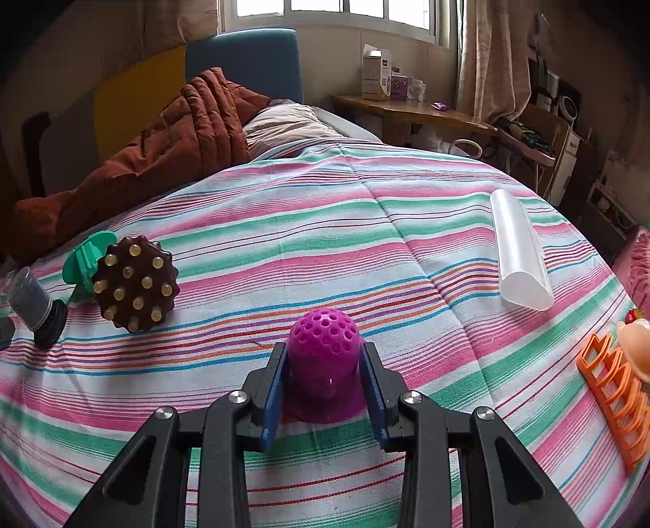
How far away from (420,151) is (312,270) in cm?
32.8

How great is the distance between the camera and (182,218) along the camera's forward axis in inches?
8.87

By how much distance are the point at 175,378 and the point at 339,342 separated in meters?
0.10

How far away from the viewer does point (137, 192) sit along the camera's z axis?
25.0 cm

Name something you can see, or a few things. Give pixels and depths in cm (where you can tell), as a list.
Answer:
- brown massage brush (134, 282): 11.9 cm
- purple perforated dome toy (324, 353): 9.4 cm
- orange rack (614, 390)
- clear half-tube (518, 252)

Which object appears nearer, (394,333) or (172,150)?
(394,333)

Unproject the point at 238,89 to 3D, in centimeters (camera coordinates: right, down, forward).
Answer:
(-19.0, -43.4, 40.8)

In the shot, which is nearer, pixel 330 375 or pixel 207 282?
pixel 330 375

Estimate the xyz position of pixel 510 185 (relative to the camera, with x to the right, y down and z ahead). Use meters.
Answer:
(0.305, -0.160, 0.297)

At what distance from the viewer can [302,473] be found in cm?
8.8

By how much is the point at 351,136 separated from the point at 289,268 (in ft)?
1.32

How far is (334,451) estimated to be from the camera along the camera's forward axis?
0.10 metres

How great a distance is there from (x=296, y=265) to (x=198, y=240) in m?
0.10

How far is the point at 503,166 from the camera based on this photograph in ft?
3.51

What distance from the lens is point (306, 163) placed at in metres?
0.30

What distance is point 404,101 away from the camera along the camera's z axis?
807 mm

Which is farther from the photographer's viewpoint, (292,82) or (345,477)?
(292,82)

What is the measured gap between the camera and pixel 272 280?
16.7 cm
